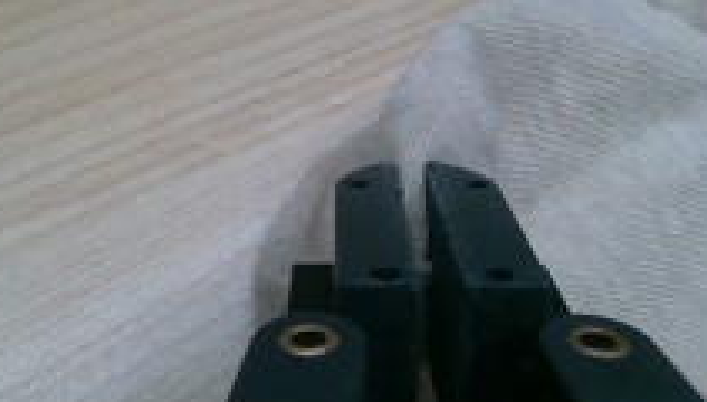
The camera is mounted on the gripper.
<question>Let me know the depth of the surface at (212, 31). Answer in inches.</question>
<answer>6.5 inches</answer>
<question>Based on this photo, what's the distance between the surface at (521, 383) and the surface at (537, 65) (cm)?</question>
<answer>6.6 centimetres</answer>
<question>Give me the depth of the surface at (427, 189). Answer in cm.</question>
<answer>9.9 centimetres</answer>
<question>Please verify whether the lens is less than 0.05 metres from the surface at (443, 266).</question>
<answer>no</answer>
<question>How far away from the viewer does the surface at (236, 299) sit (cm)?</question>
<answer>13.1 centimetres</answer>
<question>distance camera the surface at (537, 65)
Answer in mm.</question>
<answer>124 millimetres</answer>
